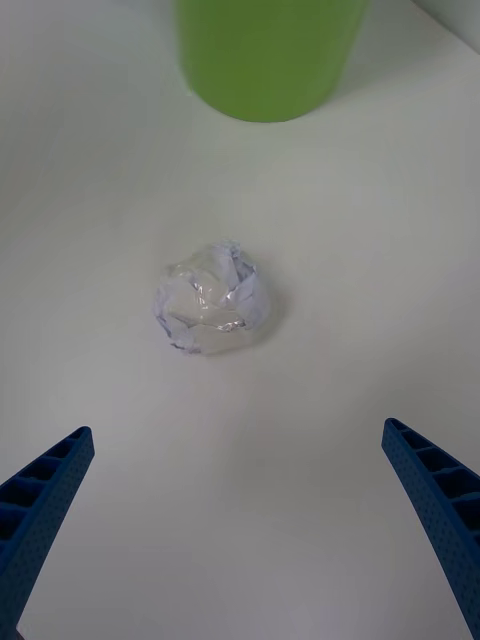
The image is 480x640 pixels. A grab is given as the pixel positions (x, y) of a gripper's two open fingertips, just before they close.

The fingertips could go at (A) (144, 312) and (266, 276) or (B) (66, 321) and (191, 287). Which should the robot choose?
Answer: A

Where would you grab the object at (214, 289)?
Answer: [[148, 329], [270, 279]]

